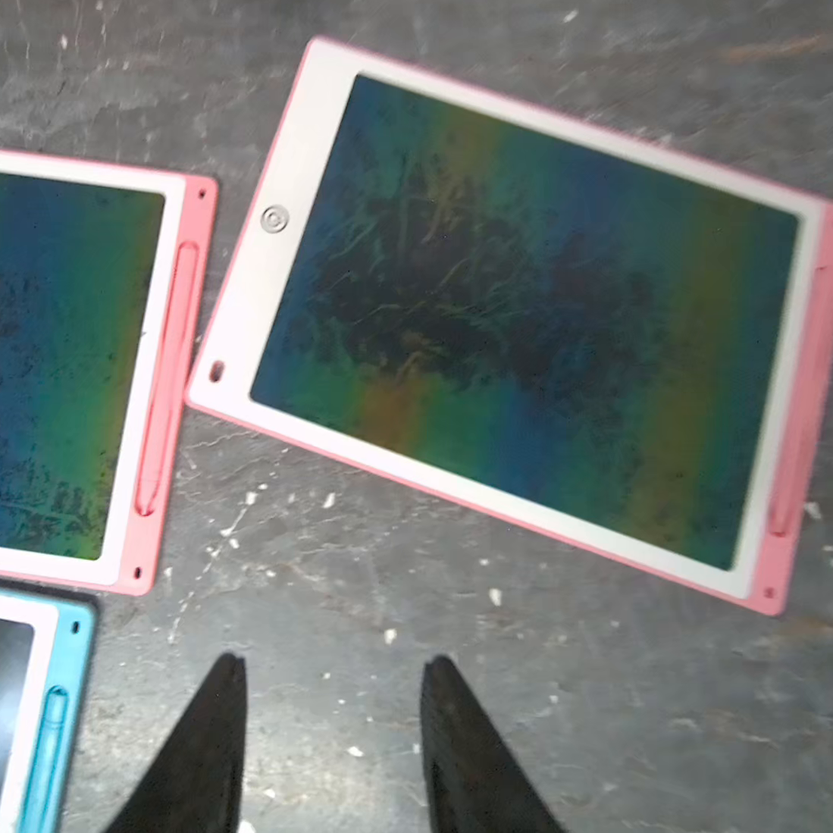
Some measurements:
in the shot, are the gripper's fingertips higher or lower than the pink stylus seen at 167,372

lower

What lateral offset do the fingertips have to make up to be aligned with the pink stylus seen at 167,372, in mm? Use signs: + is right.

-86

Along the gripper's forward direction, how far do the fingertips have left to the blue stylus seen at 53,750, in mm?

67

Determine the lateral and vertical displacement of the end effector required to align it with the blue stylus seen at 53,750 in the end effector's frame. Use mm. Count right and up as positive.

[-126, -140]

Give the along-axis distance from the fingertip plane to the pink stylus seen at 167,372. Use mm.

156

